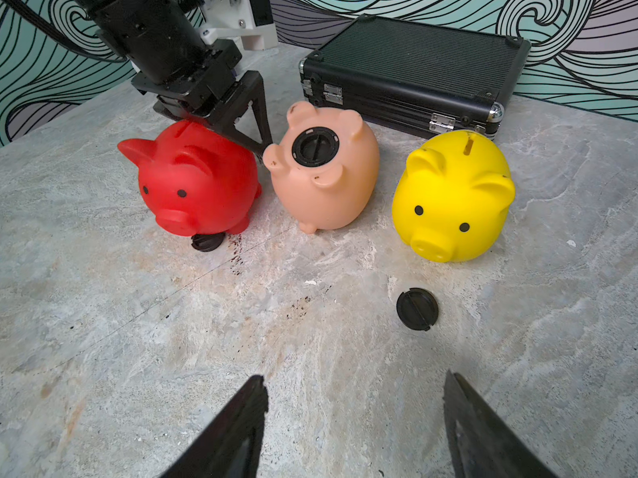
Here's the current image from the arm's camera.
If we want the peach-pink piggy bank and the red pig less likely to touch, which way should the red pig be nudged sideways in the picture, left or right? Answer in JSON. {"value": "left"}
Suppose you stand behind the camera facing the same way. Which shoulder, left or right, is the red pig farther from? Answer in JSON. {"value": "right"}
